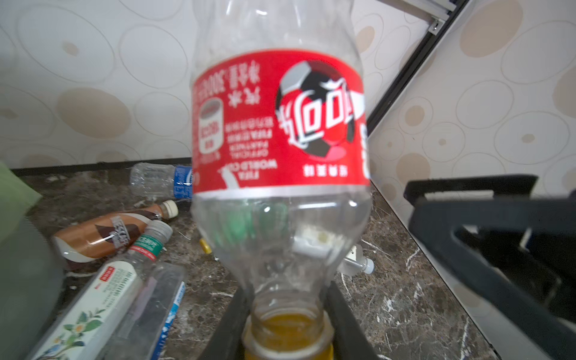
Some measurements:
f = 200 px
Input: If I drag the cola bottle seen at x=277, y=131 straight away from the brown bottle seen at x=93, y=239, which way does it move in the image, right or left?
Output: Right
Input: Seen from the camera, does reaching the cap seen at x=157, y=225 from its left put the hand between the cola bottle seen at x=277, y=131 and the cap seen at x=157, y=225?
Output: No
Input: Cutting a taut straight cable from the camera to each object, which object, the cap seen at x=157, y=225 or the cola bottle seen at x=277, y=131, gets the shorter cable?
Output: The cola bottle
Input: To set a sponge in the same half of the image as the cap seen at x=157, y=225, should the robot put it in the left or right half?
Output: Left
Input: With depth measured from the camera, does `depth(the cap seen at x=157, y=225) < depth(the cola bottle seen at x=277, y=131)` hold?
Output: No
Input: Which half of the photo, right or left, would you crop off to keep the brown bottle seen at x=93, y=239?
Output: Right
